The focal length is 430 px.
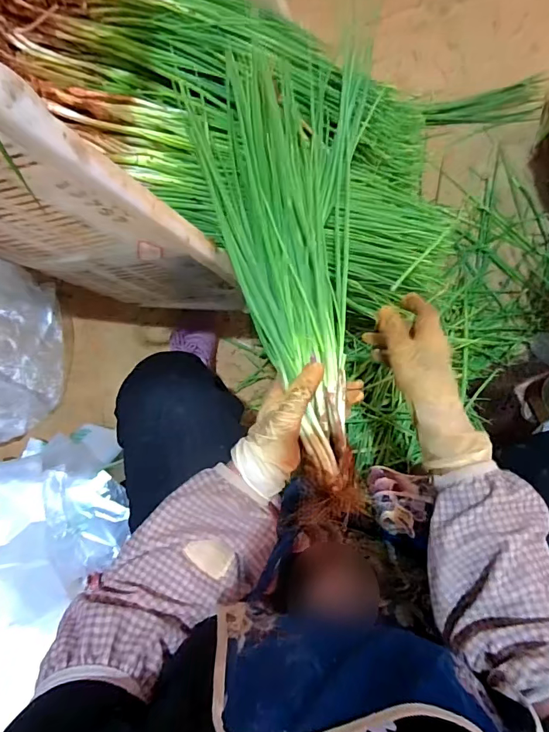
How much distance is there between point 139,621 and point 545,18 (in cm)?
142.3

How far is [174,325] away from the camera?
828 millimetres

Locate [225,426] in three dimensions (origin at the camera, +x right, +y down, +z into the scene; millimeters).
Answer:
(-57, 69, 498)

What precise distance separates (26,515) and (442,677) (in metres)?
0.585

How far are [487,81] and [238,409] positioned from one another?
0.977 m

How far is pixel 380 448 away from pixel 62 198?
60.1 cm

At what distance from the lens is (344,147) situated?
19.98 inches

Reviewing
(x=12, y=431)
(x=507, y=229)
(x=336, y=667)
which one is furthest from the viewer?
(x=507, y=229)

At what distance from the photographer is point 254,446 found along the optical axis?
0.416 meters

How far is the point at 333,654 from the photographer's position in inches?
11.27

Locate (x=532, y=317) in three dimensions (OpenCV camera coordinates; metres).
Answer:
(0.533, -0.101, 0.895)

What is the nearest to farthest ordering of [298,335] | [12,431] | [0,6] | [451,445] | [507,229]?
[451,445]
[298,335]
[0,6]
[12,431]
[507,229]

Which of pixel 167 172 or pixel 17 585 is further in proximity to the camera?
pixel 17 585

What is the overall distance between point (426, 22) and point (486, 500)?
1.118 meters

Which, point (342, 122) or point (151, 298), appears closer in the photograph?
point (342, 122)

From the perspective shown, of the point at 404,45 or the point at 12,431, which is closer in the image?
the point at 12,431

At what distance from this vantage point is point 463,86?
0.965m

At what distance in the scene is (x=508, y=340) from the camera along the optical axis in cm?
86.6

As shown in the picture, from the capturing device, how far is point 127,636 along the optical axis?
30.9 cm

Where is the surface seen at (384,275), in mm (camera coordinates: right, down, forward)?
(141, -116, 554)

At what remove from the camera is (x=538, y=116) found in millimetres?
937

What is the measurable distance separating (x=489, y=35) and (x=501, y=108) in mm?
202

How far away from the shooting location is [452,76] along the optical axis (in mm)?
971
